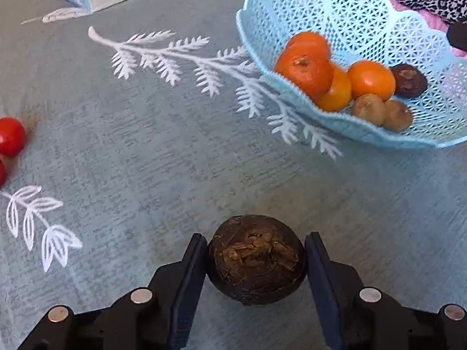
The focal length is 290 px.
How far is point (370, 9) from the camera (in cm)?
26.2
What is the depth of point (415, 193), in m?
0.183
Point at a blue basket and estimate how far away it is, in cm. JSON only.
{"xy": [376, 11], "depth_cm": 26.1}
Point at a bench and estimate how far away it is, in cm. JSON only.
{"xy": [146, 147], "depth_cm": 17.4}
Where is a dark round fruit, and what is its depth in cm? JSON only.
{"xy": [257, 261], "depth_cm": 9.9}
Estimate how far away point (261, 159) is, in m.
0.182
